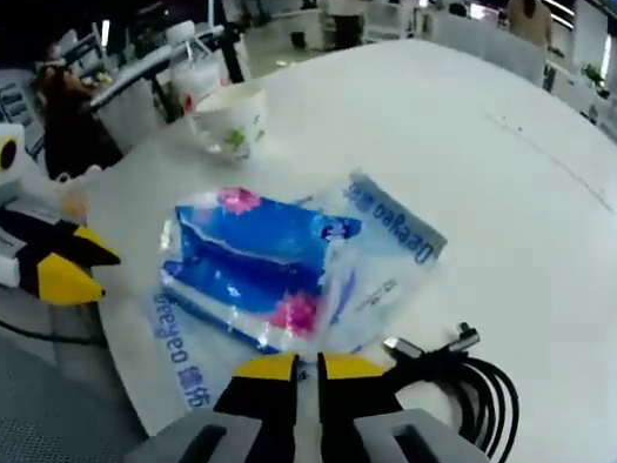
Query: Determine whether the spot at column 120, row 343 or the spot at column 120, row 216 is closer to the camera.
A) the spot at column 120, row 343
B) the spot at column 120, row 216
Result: A) the spot at column 120, row 343
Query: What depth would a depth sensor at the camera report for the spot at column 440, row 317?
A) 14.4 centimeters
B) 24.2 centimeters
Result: A) 14.4 centimeters
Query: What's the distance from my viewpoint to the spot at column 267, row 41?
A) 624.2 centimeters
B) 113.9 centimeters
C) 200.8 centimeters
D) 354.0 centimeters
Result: D) 354.0 centimeters
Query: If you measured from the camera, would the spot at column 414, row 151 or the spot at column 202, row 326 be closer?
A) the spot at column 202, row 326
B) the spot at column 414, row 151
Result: A) the spot at column 202, row 326
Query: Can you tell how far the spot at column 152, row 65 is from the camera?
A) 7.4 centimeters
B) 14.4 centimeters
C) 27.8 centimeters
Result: C) 27.8 centimeters
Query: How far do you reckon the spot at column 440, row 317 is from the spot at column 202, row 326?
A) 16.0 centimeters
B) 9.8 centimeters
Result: A) 16.0 centimeters
